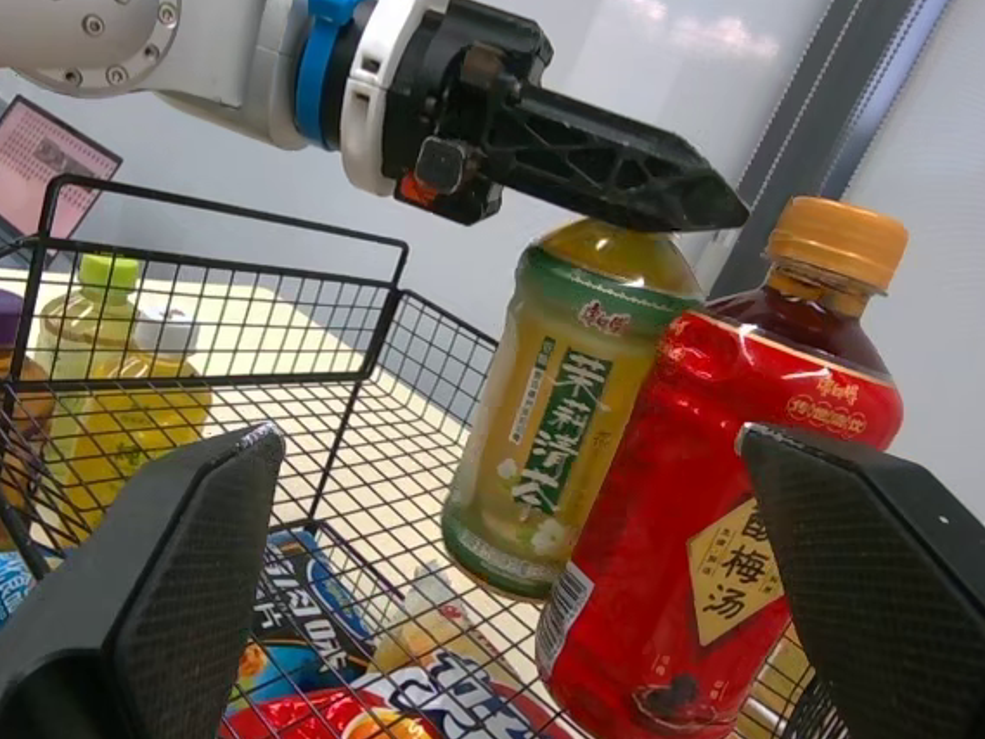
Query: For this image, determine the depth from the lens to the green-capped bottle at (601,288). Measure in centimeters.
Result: 19.4 centimeters.
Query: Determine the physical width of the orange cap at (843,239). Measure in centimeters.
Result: 1.5 centimeters.
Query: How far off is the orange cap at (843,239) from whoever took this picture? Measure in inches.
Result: 6.0 inches.
